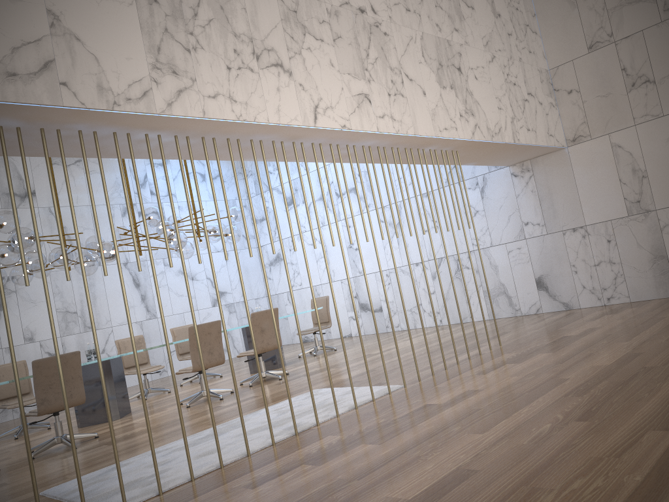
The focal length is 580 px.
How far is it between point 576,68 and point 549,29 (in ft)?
2.60

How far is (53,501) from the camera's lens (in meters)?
4.15

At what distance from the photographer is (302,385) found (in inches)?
282

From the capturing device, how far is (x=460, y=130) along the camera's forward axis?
681cm

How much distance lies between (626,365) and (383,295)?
7319mm

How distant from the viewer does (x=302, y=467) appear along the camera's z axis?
12.3 feet

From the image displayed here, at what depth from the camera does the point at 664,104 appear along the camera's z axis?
26.3 feet

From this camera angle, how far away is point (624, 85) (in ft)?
27.4

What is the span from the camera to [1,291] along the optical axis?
3337 millimetres

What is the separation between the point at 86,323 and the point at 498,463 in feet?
32.7

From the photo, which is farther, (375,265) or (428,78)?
(375,265)

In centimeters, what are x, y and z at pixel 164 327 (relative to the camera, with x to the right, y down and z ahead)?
(-117, 53, 400)

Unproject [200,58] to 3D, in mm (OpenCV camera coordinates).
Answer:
(-998, -1437, 4328)

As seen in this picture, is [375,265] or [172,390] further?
[375,265]

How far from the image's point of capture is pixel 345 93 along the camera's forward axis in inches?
214

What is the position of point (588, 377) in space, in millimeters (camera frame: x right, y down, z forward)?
(1990, 989, 4531)

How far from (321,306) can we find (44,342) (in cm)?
524

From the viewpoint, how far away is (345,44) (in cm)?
559

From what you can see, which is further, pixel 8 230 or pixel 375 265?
pixel 375 265

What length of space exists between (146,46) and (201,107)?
0.54m

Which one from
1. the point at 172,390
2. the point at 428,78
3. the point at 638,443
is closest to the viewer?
the point at 638,443

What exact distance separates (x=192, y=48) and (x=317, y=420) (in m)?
3.08

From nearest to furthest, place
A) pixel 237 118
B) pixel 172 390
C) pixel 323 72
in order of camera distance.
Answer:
pixel 237 118 < pixel 323 72 < pixel 172 390
